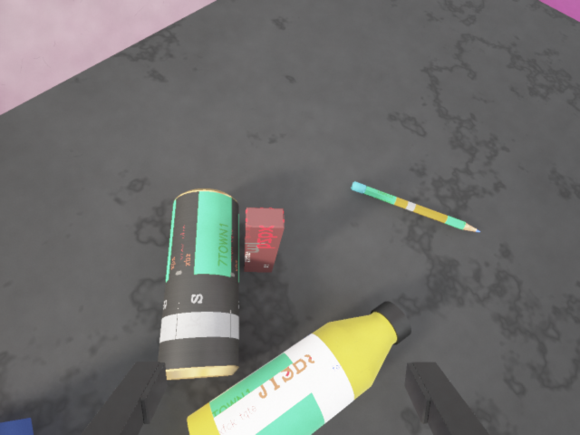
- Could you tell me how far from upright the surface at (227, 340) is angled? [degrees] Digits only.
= 43
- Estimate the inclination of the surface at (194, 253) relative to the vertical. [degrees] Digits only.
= 81
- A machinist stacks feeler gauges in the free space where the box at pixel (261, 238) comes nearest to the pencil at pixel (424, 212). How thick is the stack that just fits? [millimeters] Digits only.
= 110
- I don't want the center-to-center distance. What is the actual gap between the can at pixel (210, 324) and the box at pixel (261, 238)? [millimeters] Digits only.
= 5
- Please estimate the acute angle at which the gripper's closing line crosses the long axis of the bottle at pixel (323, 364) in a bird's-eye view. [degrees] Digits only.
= 32
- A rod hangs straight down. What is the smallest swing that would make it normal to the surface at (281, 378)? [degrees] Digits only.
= 32
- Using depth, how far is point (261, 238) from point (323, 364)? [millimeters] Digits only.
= 91
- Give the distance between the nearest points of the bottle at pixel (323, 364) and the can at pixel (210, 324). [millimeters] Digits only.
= 6
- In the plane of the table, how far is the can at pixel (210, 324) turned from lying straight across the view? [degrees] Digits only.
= 86
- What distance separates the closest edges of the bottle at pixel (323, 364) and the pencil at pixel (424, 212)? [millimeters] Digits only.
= 109
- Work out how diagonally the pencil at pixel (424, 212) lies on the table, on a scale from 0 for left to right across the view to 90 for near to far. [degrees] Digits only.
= 19
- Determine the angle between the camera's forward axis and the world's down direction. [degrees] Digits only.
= 28
